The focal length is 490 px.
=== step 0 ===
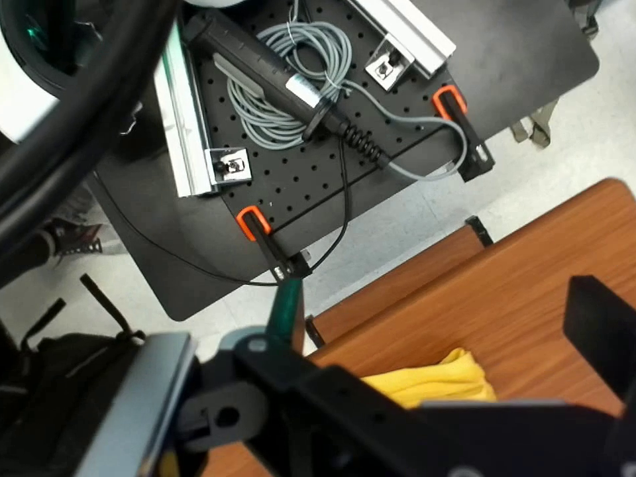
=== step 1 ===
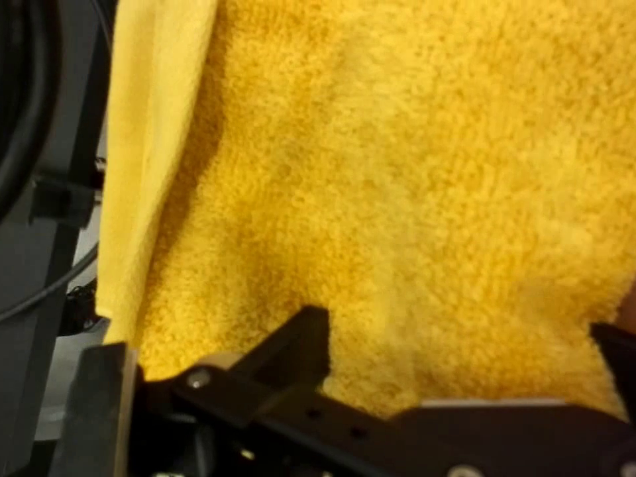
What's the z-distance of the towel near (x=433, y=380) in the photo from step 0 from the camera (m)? 0.512 metres
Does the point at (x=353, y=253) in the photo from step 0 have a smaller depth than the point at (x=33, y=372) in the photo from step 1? no
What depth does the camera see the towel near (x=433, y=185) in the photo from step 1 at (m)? 0.124 metres
